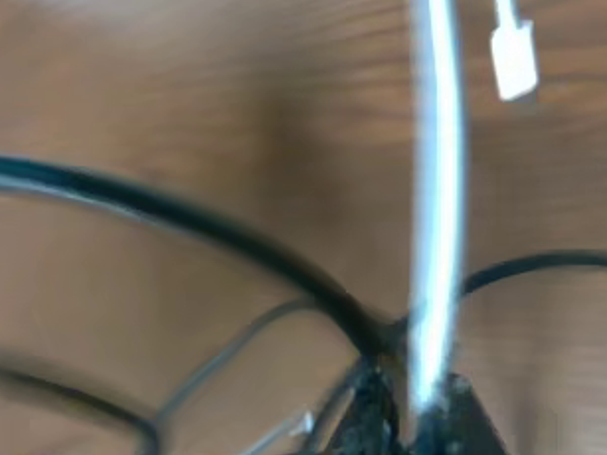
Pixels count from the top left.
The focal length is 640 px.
What's the depth to the surface at 348,349, in millimetres? Leave out the unit.
304
Let me know whether the surface at 271,248 is farther from the camera than 700 millimeters.
No.
Give me the depth of the surface at 121,76. Report lengths in millimetres. Leave out the unit.
557
I'm checking: the surface at 12,422 further than 1000 millimeters from the camera?
No.
What's the distance from my viewpoint to the surface at 244,157, in millimetres? Leave out the unit.
399
Which one is more distant from the lens: the surface at 95,434 or the surface at 58,127?
surface at 58,127
Next, the distance between the surface at 121,76 and the surface at 271,248. Report lengths in millimetres. Leave out the unit.
273
